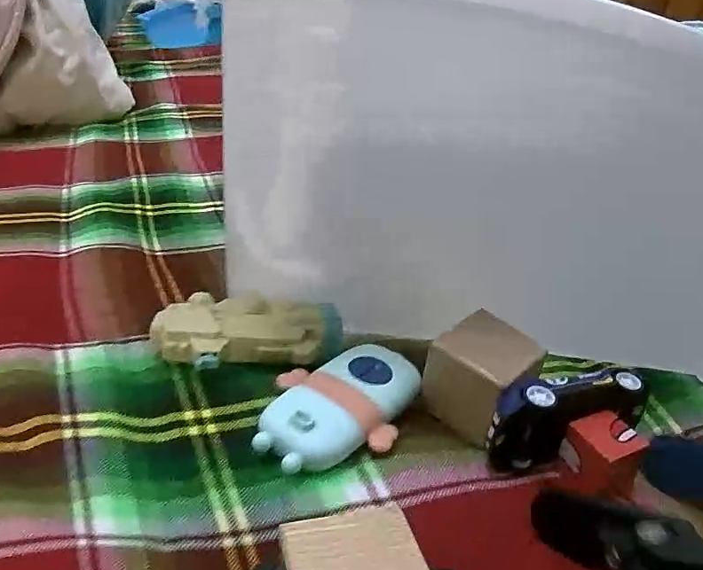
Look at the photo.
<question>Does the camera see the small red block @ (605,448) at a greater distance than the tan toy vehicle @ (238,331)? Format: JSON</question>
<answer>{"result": false}</answer>
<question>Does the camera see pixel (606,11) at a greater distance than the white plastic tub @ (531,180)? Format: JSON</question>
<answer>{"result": false}</answer>
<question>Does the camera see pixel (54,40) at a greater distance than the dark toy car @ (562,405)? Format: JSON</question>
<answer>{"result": true}</answer>
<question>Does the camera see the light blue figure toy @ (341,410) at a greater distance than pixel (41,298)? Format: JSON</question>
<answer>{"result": false}</answer>
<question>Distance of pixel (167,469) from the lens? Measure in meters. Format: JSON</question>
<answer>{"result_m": 0.180}</answer>
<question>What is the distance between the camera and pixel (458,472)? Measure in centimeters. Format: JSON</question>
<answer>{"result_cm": 19.4}</answer>
